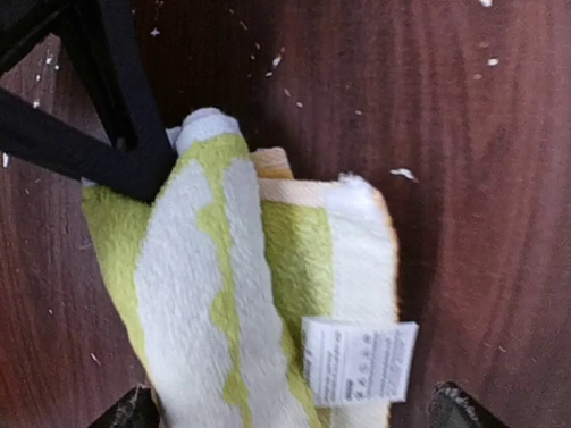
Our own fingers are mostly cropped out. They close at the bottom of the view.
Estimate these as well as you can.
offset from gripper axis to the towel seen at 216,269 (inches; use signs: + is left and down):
[0.7, -1.4]
